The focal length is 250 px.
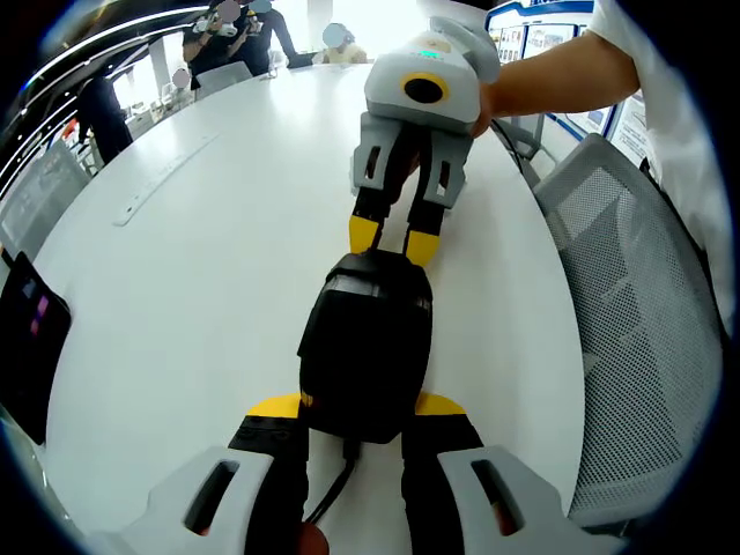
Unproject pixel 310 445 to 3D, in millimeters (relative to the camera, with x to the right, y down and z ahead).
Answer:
(-32, 99, 120)

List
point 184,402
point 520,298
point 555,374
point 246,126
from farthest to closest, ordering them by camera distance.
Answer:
point 246,126 → point 520,298 → point 555,374 → point 184,402

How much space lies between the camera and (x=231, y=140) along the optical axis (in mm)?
353

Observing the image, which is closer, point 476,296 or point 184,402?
point 184,402

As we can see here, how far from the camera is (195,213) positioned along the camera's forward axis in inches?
9.19

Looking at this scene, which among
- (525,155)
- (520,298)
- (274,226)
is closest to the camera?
(520,298)

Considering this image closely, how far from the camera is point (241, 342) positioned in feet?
0.510

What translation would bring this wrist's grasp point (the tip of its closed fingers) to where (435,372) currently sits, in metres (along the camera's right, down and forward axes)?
(0.044, 0.003, 0.035)

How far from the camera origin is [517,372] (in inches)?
5.87

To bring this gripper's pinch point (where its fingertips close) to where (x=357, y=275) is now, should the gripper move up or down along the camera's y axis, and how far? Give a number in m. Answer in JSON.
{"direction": "up", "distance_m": 0.060}

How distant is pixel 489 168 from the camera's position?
31.7cm

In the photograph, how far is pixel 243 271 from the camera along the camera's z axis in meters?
0.190

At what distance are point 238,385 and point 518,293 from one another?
0.237 metres

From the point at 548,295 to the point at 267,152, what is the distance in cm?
40.9

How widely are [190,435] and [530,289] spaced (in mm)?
306

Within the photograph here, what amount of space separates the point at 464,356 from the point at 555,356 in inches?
3.76

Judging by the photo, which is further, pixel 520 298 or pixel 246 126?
pixel 246 126

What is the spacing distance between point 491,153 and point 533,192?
0.113 metres

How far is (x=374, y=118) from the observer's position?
151 mm

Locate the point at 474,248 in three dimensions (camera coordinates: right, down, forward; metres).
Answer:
(0.106, -0.032, 0.217)

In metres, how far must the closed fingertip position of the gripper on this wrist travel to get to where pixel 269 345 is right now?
0.082

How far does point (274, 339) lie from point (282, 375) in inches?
1.05

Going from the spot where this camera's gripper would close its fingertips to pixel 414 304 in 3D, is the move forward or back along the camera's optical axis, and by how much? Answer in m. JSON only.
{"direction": "back", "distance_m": 0.035}

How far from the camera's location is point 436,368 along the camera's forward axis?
153 millimetres

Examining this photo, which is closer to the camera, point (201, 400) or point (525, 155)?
point (201, 400)

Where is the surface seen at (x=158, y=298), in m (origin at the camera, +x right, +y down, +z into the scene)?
(-0.191, 0.017, 0.168)

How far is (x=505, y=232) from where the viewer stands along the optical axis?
0.234 meters
